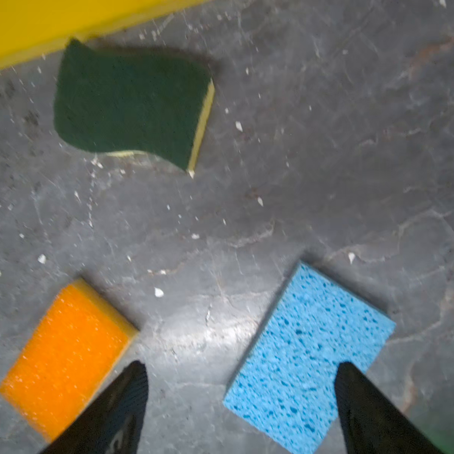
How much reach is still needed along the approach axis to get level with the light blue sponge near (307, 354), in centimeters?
6.5 centimeters along the approach axis.
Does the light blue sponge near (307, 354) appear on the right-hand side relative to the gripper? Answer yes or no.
yes
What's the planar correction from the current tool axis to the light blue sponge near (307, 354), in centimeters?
It's 5.0 centimeters to the right and 7.5 centimeters down.
